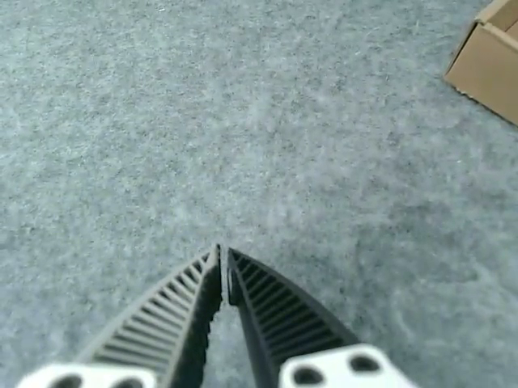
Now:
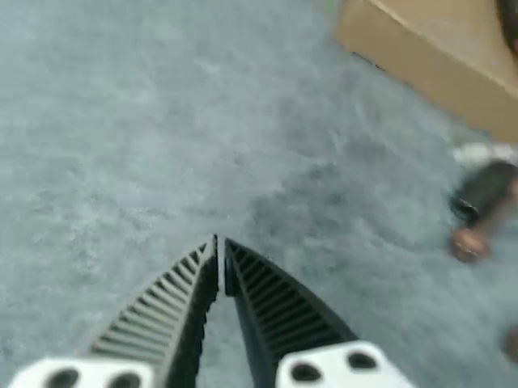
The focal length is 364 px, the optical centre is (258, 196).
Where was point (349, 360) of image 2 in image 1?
on the gripper
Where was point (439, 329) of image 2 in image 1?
out of view
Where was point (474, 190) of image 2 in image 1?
out of view
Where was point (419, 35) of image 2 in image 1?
out of view
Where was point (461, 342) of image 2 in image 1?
out of view
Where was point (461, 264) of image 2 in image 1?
out of view
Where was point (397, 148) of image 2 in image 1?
out of view
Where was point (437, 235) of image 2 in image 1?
out of view
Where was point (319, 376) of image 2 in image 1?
on the gripper
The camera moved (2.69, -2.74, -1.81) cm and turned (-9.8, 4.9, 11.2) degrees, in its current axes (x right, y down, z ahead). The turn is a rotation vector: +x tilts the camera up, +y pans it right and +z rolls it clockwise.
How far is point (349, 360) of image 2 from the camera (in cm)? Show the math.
In image 1: it moves with the camera, so can't triangulate
Depth ≈ 7.5 cm
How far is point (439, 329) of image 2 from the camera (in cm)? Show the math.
In image 1: out of view, so can't triangulate
Depth ≈ 17.2 cm
